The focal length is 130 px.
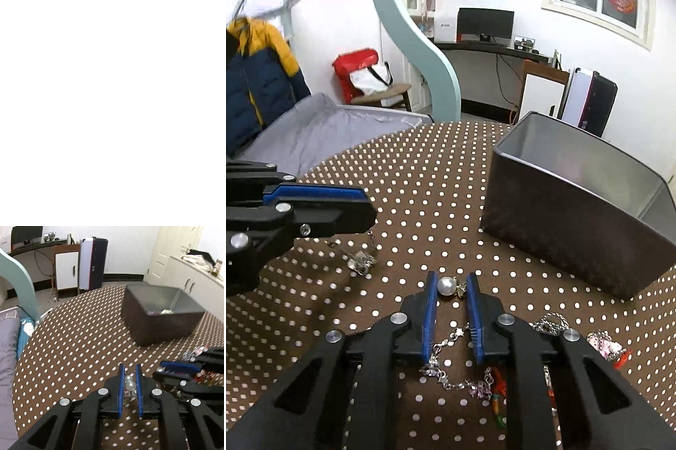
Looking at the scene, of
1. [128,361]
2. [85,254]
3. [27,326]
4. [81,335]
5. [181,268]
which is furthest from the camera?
[85,254]

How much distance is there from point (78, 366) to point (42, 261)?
204.0cm

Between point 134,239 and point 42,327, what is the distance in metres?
2.23

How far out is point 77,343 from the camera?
0.19 meters

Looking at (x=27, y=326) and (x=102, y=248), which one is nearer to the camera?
(x=27, y=326)

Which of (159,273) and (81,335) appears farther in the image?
(159,273)

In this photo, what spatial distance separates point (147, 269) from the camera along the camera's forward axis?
7.086 ft

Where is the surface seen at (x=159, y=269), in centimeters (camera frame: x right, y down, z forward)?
(76.9, -116.6, 179.5)

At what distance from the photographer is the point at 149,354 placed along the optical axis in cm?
19.0

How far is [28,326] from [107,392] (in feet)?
2.11

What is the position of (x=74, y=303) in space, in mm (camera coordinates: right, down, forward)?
(-84, -76, 267)

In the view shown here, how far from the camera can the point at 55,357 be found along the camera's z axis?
172mm

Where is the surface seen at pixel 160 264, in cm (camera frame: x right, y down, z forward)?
(77.5, -124.4, 174.1)

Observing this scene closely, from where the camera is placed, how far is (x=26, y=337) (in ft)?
1.65

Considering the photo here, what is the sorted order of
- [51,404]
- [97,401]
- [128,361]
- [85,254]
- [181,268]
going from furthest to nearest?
1. [85,254]
2. [181,268]
3. [128,361]
4. [51,404]
5. [97,401]

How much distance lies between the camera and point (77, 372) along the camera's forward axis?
15.8 cm

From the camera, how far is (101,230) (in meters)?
1.40

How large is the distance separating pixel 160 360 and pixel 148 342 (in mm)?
34

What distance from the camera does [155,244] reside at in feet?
5.57

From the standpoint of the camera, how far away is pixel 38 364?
0.517 ft

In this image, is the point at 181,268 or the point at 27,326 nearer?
the point at 27,326

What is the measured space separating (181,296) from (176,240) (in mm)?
1851

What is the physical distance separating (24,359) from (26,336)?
450mm
